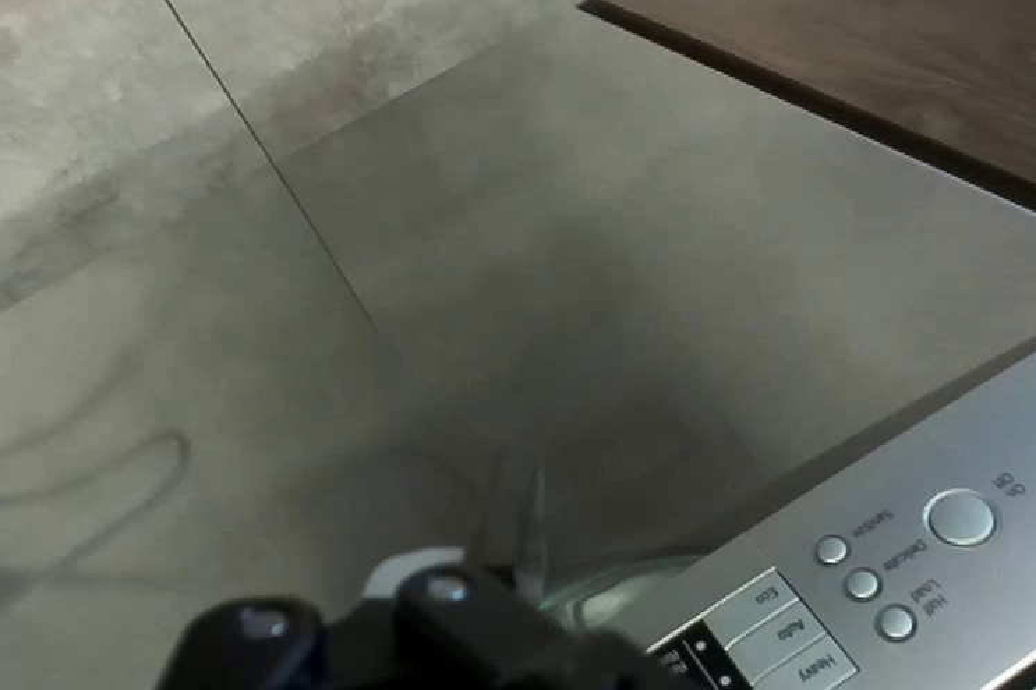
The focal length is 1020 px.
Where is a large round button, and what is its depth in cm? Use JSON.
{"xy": [961, 516], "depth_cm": 34.0}
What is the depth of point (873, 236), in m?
0.490
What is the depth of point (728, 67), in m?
0.714
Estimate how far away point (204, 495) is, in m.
0.515
